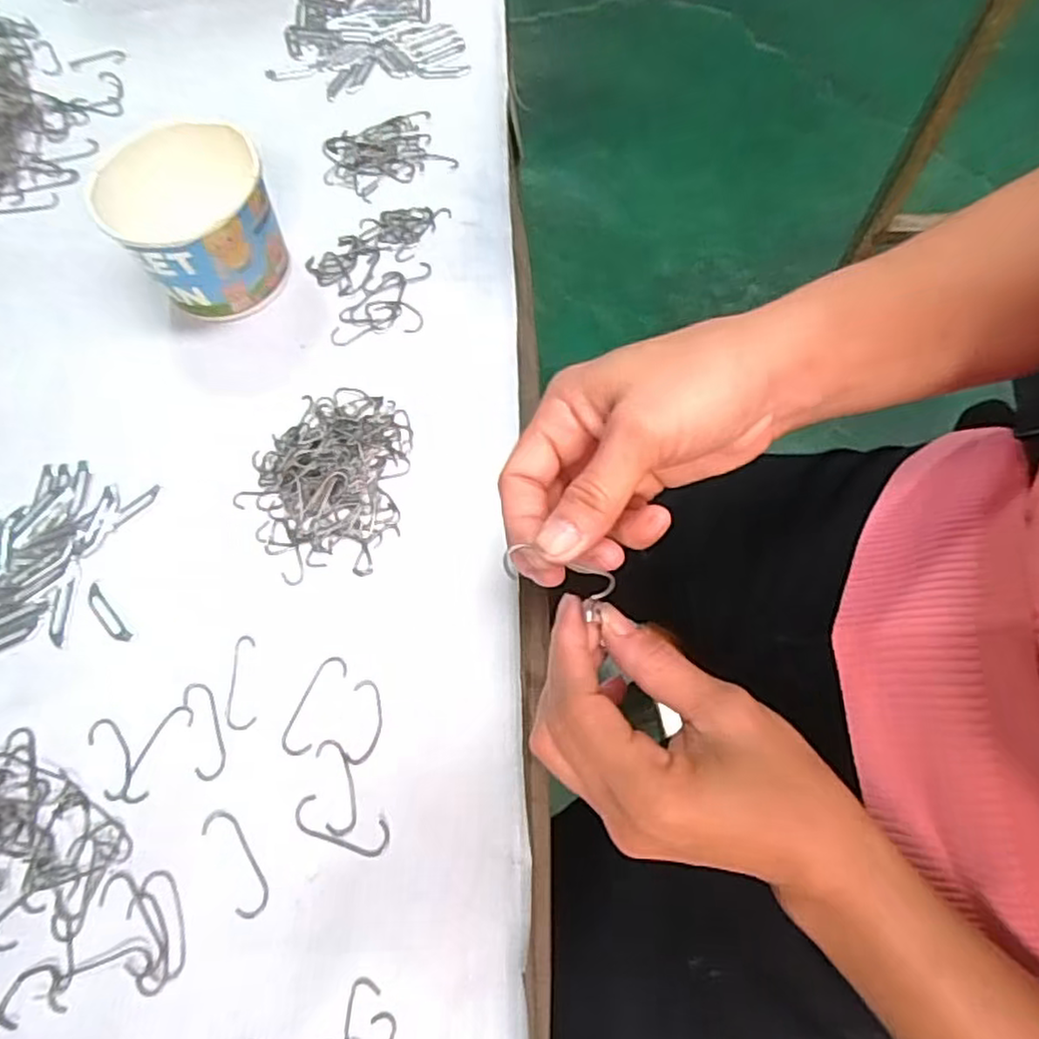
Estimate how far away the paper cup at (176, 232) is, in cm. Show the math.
Edge pixels: (130, 140), (277, 291)
Physical span ≈ 12.6 cm
Span in pixels = √((277 - 130)² + (291 - 140)²) = 211 px
Focal length ≈ 690 px
Distance = focal length · physical span / span in pixels = 690 · 12.6 / 211 = 41.2 cm
